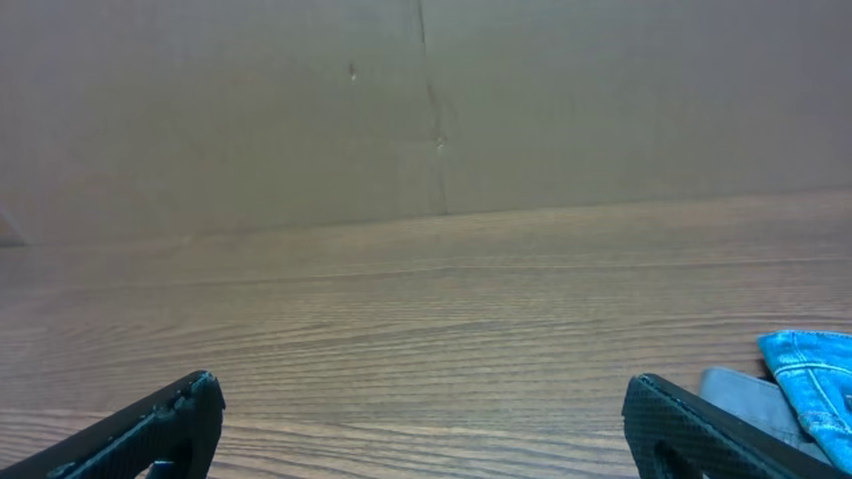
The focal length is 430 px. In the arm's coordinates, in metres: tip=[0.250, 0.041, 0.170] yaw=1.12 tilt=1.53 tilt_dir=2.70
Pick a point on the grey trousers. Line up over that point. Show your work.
Grey trousers: pixel (735, 390)
Going straight down, the gripper lands: below the picture
Offset right in the picture ≈ 0.176 m
Offset up in the picture ≈ 0.134 m
Picture right, in the arm's axes = (cos(yaw), sin(yaw)) = (cos(1.12), sin(1.12)) = (0.436, 0.900)
Picture up, in the arm's axes = (-sin(yaw), cos(yaw)) = (-0.900, 0.436)
Move = offset right · picture right + offset up · picture up = 0.176 · (0.436, 0.900) + 0.134 · (-0.900, 0.436) = (-0.044, 0.217) m
New position = tip + move = (0.250, 0.041) + (-0.044, 0.217) = (0.206, 0.258) m
Distance to move = √((-0.044)² + 0.217²) = 0.221 m
Already lined up (within 0.02 m)? 0.221 ≥ 0.02, so no
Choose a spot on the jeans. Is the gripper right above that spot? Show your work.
Jeans: pixel (811, 366)
Going straight down, the gripper lands: below the picture
Offset right in the picture ≈ 0.224 m
Offset up in the picture ≈ 0.138 m
Picture right, in the arm's axes = (cos(yaw), sin(yaw)) = (cos(1.12), sin(1.12)) = (0.436, 0.900)
Picture up, in the arm's axes = (-sin(yaw), cos(yaw)) = (-0.900, 0.436)
Move = offset right · picture right + offset up · picture up = 0.224 · (0.436, 0.900) + 0.138 · (-0.900, 0.436) = (-0.027, 0.262) m
New position = tip + move = (0.250, 0.041) + (-0.027, 0.262) = (0.223, 0.303) m
Distance to move = √((-0.027)² + 0.262²) = 0.263 m
Lined up (within 0.02 m)? 0.263 ≥ 0.02, so no
